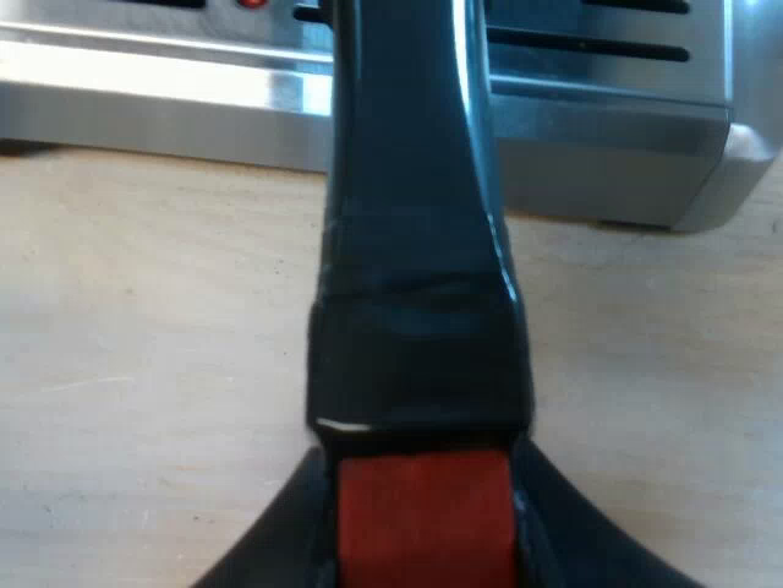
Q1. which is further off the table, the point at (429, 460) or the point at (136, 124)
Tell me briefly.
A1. Of the point at (429, 460) and the point at (136, 124), the point at (429, 460) is higher.

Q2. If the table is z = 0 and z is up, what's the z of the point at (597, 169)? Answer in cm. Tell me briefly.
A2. Relative to the table, the height of the point at (597, 169) is 4.8 cm.

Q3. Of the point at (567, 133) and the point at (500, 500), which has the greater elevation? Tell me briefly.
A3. Of the point at (567, 133) and the point at (500, 500), the point at (500, 500) is higher.

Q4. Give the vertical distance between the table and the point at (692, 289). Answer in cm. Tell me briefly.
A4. Relative to the table, the height of the point at (692, 289) is 0.0 cm.

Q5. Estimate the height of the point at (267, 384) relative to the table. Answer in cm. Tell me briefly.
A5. The point at (267, 384) is 0.0 cm above the table.

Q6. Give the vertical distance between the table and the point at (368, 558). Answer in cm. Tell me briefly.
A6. Relative to the table, the height of the point at (368, 558) is 16.8 cm.

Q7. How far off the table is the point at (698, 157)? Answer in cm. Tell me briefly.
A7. Relative to the table, the height of the point at (698, 157) is 5.4 cm.

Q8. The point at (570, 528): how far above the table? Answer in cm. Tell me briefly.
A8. The point at (570, 528) is 17.7 cm above the table.

